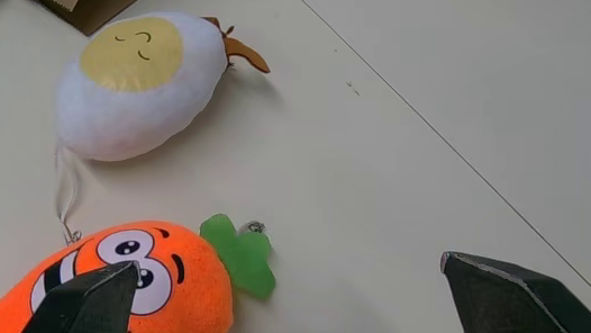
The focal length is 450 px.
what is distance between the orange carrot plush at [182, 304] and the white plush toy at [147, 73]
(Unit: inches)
approximately 4.4 inches
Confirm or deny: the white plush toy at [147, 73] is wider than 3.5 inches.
no
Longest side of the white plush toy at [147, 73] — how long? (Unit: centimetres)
approximately 9.9 centimetres
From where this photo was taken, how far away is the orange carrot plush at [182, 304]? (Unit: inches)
approximately 6.3 inches
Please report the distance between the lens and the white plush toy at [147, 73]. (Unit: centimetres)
approximately 20.5 centimetres
